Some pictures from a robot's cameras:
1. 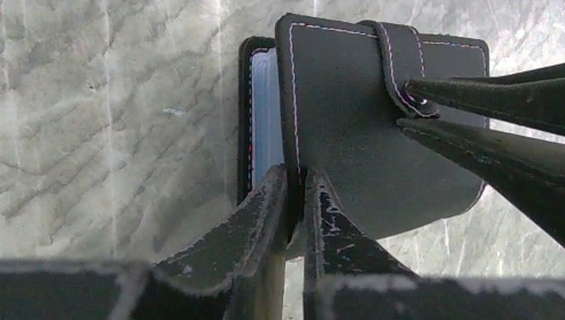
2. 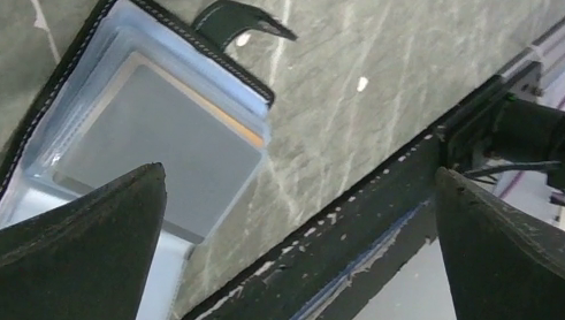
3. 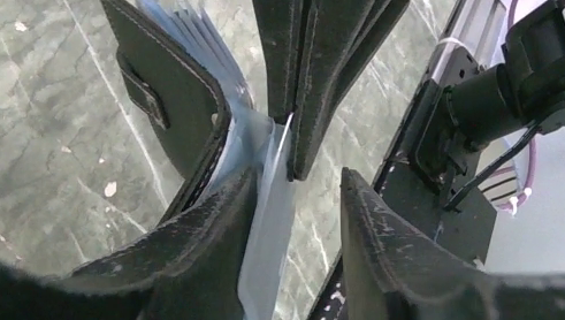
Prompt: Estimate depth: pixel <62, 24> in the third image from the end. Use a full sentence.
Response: Pixel <62, 24> in the third image from the end lies at roughly 0.128 m from the camera.

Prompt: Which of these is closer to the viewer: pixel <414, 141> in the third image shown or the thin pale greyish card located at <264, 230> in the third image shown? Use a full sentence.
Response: Between pixel <414, 141> in the third image shown and the thin pale greyish card located at <264, 230> in the third image shown, the one closer to the camera is the thin pale greyish card located at <264, 230> in the third image shown.

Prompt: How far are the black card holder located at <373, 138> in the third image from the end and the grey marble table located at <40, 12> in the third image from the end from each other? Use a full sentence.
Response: Measured in 3D, the distance from the black card holder located at <373, 138> in the third image from the end to the grey marble table located at <40, 12> in the third image from the end is 0.102 m.

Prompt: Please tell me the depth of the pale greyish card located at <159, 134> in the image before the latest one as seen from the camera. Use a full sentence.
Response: Relative to the camera, the pale greyish card located at <159, 134> in the image before the latest one sits at a depth of 0.206 m.

